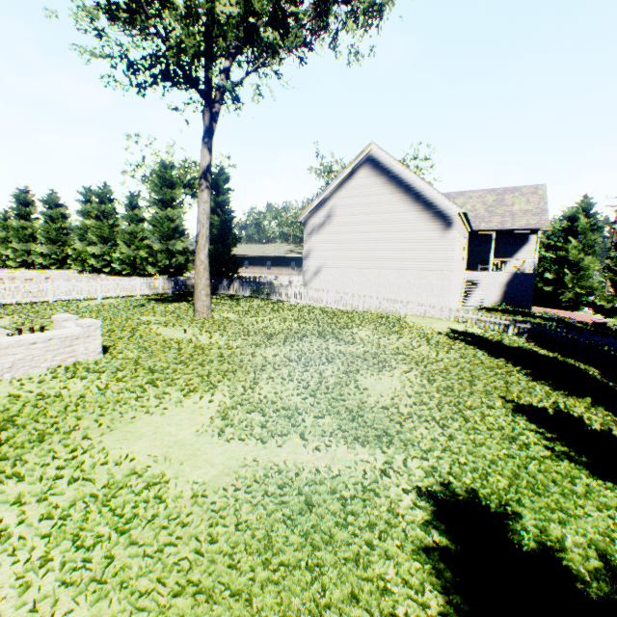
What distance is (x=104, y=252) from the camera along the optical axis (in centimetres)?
3834

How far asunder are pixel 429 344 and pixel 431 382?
3.75m

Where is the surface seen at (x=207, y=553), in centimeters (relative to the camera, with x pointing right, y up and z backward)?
(-101, -247, -311)

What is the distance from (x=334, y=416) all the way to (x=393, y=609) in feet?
10.4

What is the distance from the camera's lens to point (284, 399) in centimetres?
655

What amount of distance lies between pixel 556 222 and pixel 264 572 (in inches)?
2152

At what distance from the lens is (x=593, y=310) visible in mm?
19328

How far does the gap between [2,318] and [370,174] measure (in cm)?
2059

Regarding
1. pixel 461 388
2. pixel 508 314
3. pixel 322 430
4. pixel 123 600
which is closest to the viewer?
pixel 123 600

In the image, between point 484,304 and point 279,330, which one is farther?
point 484,304

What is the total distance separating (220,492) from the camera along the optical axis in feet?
13.0

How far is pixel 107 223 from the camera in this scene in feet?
123

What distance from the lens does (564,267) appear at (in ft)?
109

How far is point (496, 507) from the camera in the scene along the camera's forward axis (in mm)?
4148

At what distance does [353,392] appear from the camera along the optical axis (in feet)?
23.2

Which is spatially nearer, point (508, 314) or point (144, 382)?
point (144, 382)

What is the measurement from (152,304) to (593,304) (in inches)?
1086

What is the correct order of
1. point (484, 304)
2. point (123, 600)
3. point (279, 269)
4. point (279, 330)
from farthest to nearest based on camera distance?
point (279, 269)
point (484, 304)
point (279, 330)
point (123, 600)

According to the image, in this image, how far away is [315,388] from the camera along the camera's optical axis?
713 centimetres

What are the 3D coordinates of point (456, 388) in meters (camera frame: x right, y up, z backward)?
(3.84, -2.06, -8.00)

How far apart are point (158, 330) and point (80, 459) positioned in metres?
8.20

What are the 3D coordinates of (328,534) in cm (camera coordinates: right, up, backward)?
(22, -256, -350)

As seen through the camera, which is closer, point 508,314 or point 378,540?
point 378,540
